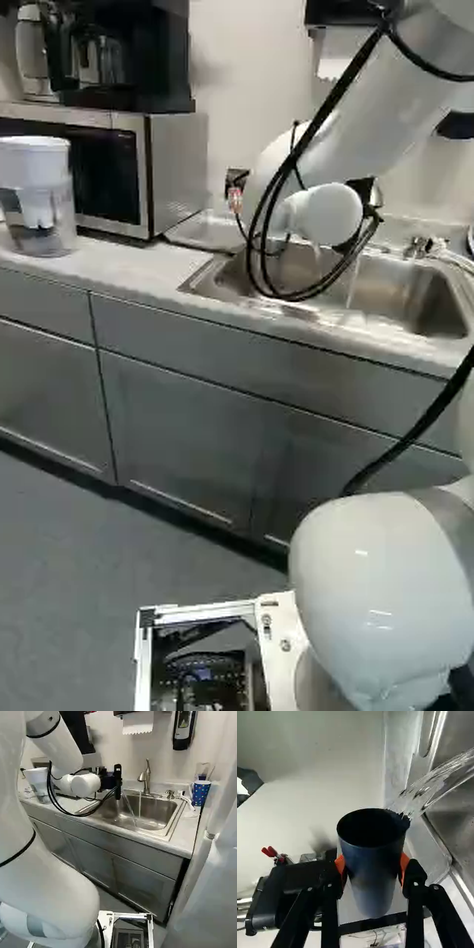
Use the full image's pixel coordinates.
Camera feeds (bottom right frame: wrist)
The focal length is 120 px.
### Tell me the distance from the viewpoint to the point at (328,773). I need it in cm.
44.8 centimetres

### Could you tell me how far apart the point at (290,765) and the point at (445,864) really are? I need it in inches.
21.3 inches

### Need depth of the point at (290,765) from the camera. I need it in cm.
43.0 centimetres

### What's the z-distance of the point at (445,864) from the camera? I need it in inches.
9.2 inches

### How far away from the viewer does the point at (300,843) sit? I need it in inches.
28.2 inches

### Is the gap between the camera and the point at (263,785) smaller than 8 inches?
no

